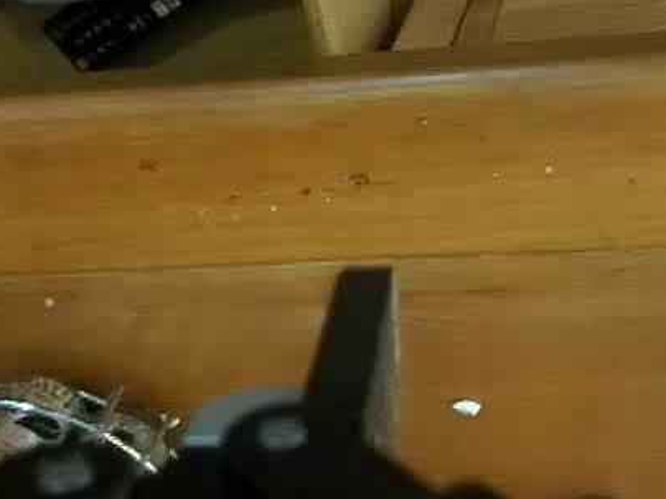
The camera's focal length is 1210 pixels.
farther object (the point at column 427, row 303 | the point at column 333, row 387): point at column 427, row 303
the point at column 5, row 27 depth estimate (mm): 786
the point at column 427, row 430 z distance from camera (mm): 597
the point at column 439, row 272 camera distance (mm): 544
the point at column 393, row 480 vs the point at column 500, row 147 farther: point at column 500, row 147
